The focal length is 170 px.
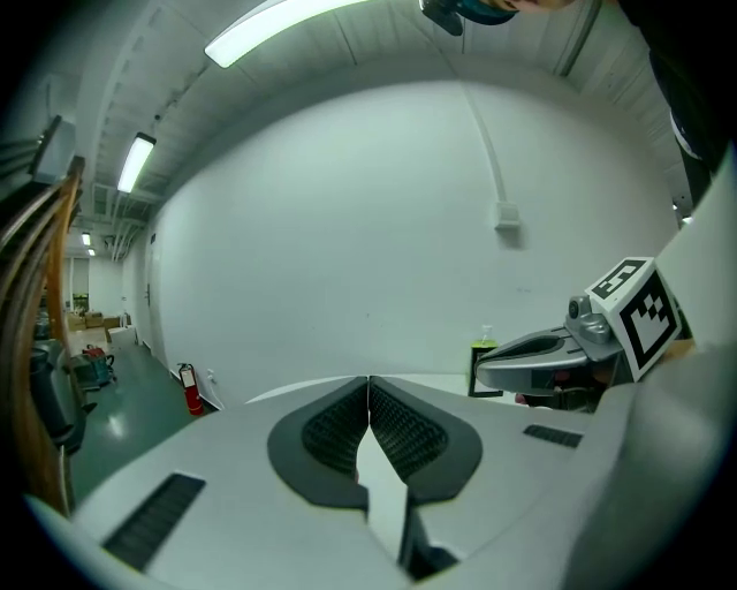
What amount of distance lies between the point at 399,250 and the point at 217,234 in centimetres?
121.7

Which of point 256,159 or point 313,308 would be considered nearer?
point 313,308

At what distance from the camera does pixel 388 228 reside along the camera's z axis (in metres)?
0.646

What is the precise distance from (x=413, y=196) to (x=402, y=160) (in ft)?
0.592

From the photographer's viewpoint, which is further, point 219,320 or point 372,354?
point 219,320

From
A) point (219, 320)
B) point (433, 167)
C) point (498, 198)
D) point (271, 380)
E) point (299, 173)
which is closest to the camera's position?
point (498, 198)

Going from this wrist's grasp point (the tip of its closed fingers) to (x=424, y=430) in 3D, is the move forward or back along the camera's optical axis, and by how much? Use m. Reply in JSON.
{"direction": "back", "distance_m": 0.053}

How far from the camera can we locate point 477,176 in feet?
1.798

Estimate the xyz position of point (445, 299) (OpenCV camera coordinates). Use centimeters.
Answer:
(27.5, 2.6, 60.2)

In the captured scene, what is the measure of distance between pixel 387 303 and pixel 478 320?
346 mm

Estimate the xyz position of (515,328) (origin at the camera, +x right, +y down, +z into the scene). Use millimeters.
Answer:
(548, 139, 534)

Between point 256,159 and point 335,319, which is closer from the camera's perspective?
point 335,319

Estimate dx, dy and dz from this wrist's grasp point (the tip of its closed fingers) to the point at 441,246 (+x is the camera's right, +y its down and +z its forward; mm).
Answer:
(257, -222, 489)

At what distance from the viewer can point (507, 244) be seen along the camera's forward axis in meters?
0.535

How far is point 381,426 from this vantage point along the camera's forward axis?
0.086m

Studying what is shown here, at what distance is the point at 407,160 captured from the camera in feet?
2.020

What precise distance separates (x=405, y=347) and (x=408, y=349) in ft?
0.042

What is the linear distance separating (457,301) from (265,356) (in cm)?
97.1

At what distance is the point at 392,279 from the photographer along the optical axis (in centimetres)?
65.0

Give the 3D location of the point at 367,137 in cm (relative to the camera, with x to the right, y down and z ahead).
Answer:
(-0.6, -71.8, 65.3)

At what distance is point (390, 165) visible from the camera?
63.3cm

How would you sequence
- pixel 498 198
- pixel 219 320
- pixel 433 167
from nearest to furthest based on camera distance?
pixel 498 198, pixel 433 167, pixel 219 320

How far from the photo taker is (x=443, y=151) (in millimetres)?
574

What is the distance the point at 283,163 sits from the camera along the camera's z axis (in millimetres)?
777

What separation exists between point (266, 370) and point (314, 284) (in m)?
0.586

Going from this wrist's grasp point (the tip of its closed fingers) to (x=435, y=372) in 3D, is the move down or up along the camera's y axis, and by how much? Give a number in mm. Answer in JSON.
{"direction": "down", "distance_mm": 259}

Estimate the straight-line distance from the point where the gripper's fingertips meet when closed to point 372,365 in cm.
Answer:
62.0
